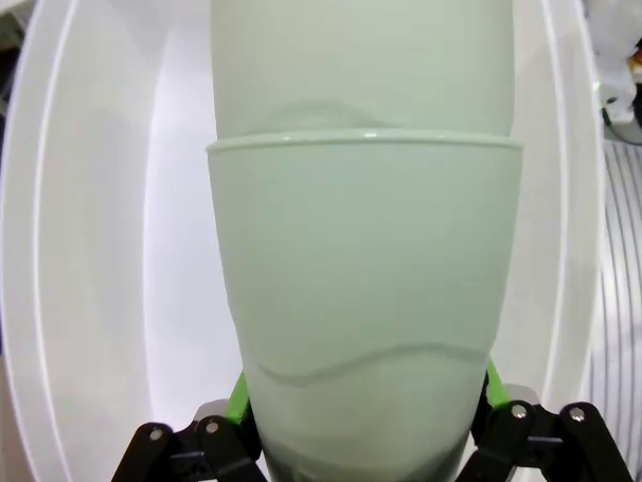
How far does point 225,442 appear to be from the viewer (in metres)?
0.087

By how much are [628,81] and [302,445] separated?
2.432 ft

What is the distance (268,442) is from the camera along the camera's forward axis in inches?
3.73

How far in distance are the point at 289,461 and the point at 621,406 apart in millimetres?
572

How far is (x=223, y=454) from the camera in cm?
8.3

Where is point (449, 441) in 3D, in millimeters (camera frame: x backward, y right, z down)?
(-90, 34, 54)

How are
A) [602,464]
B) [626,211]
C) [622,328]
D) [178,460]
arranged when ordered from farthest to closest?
[626,211] > [622,328] > [178,460] > [602,464]

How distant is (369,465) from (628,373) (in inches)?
22.45

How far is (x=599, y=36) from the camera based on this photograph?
39.2cm

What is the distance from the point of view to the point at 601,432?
0.230 feet

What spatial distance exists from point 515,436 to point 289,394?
0.057m

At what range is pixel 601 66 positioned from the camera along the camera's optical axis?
43.6 centimetres

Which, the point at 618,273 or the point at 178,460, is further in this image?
the point at 618,273

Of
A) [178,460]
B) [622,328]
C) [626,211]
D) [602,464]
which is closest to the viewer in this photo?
[602,464]

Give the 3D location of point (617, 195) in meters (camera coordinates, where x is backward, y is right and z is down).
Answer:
(-0.499, 0.488, -0.077)

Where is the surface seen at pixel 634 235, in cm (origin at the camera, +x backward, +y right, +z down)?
(-47.8, 50.7, -1.0)

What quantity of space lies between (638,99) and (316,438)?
850 millimetres

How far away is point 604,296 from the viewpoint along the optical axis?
0.451 m

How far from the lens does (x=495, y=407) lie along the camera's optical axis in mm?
94

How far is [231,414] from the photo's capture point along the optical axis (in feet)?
0.328

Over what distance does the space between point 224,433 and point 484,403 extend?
74 mm

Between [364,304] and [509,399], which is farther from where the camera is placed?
[509,399]

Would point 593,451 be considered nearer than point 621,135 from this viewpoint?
Yes
